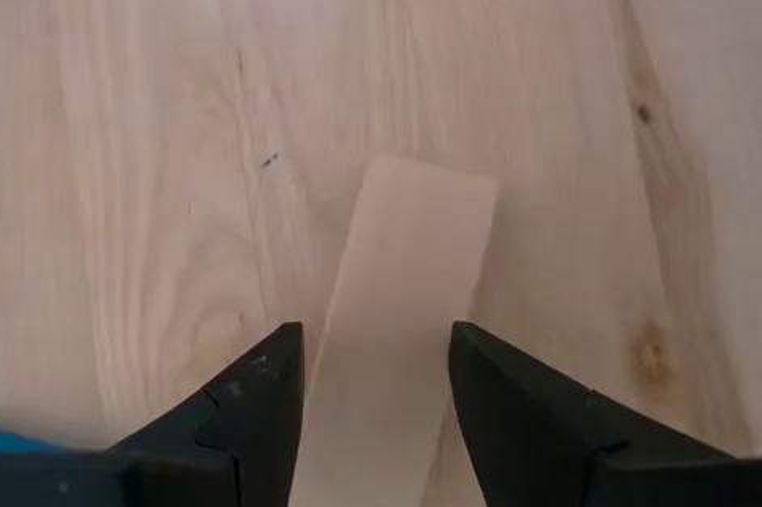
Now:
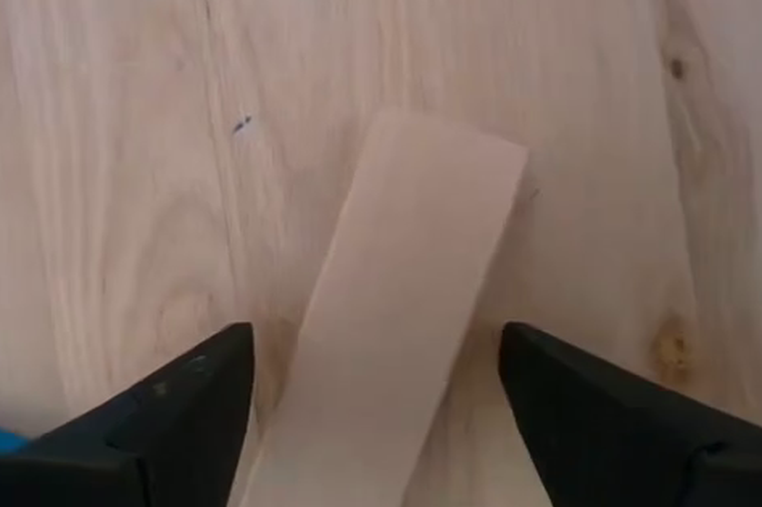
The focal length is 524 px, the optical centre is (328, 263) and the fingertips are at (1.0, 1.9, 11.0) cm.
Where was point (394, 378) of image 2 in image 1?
[402, 380]
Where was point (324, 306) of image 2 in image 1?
[339, 320]
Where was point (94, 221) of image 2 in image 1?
[135, 250]
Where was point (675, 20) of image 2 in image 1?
[641, 75]
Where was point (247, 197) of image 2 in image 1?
[274, 224]
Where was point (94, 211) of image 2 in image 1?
[135, 241]
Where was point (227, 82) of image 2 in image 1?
[257, 128]
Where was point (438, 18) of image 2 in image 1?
[438, 80]
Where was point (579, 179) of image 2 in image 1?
[557, 210]
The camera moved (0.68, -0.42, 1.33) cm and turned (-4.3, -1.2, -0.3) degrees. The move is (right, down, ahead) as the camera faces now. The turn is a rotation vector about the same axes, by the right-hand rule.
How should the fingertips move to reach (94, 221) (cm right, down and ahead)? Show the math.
Match in image 1: (135, 250)
Lens distortion: small
With the camera's turn undone = (135, 250) rotated by (4.3, 1.2, 0.3) degrees = (147, 210)
Parallax in x = 147 − 94 = 53 px
Pixels from centre = 147 − 328 = -181 px
Depth = (focal length × move right − pixels from centre × move ahead) ÷ parallax = (524 × 0.68 − (-181) × 1.33) ÷ 53 = (356.32 − (-240.73)) ÷ 53 = 597.05 ÷ 53 = 11.3 cm
Right of the camera = (x − centre x) × depth ÷ focal length = (94 − 328) × 11.3 ÷ 524 = -5.0 cm
Down from the camera = (y − centre y) × depth ÷ focal length = (221 − 263) × 11.3 ÷ 524 = -0.9 cm
From the fingertips = (right, down, depth) − fingertips = (-5.0, -0.9, 11.3) − (1.0, 1.9, 11.0) = (-6.0, -2.8, 0.3) cm
Between the fingers? no
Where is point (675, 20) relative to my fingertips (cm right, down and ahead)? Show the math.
Match in image 1: (641, 75)
Lens distortion: small
With the camera's turn undone = (641, 75) rotated by (4.3, 1.2, 0.3) degrees = (667, 28)
Parallax in x = 667 − 675 = -8 px, too small to triangulate
Depth by eye ≈ 9.2 cm
Right of the camera = (x − centre x) × depth ÷ focal length = (675 − 328) × 9.2 ÷ 524 = 6.1 cm
Down from the camera = (y − centre y) × depth ÷ focal length = (20 − 263) × 9.2 ÷ 524 = -4.3 cm
From the fingertips = (right, down, depth) − fingertips = (6.1, -4.3, 9.2) − (1.0, 1.9, 11.0) = (5.1, -6.2, -1.8) cm
Between the fingers? no
